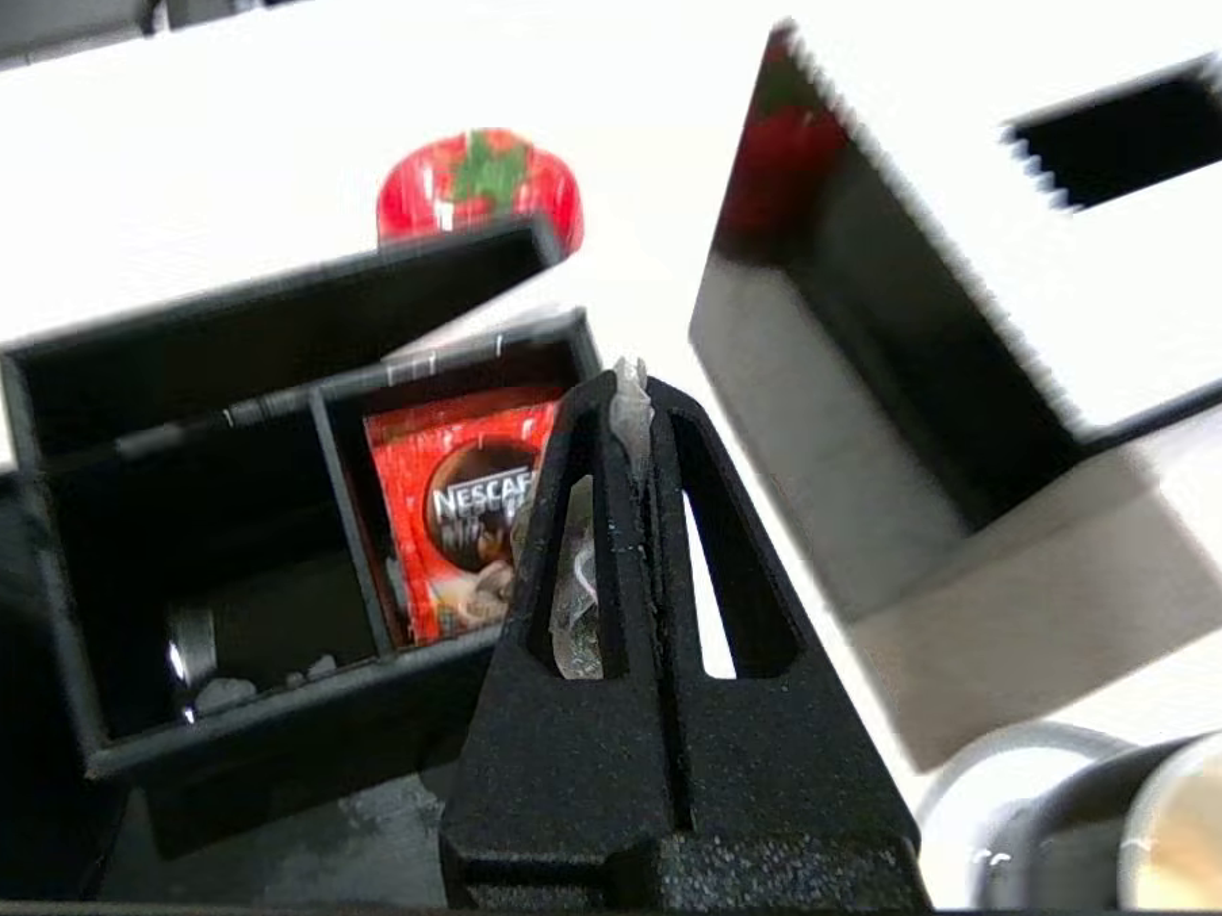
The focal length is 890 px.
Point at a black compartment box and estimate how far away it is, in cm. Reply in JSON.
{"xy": [244, 531], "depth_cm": 30.0}
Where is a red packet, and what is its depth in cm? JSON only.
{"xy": [460, 445], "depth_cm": 27.5}
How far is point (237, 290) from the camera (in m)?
0.253
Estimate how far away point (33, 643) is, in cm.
25.4
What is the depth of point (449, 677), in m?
0.257
